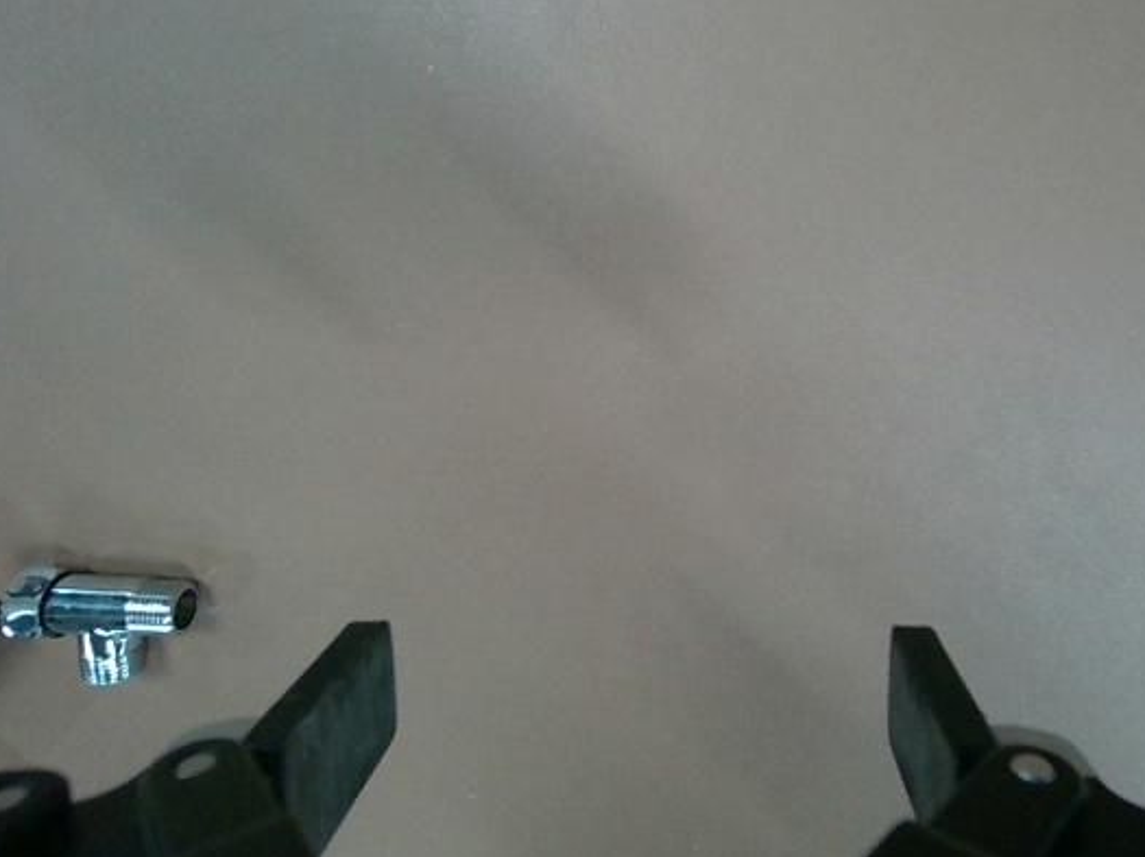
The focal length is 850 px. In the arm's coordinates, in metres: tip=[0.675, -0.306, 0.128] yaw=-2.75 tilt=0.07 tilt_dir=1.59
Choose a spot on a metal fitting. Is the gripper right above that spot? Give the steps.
Metal fitting: pixel (107, 611)
Going straight down, the gripper lands at: (674, 473)
Error right in the picture ≈ -0.200 m
Error up in the picture ≈ -0.043 m
Picture right, in the arm's axes = (cos(yaw), sin(yaw)) = (cos(-2.75), sin(-2.75)) = (-0.924, -0.382)
Picture up, in the arm's axes = (-sin(yaw), cos(yaw)) = (0.382, -0.924)
Move = error right × picture right + error up × picture up = -0.200 × (-0.924, -0.382) + (-0.043) × (0.382, -0.924) = (0.168, 0.116) m
New position = tip + move = (0.675, -0.306) + (0.168, 0.116) = (0.843, -0.190) m
Length of the move = √(0.168² + 0.116²) = 0.204 m
Lined up (within 0.02 m)? 0.204 ≥ 0.02, so no
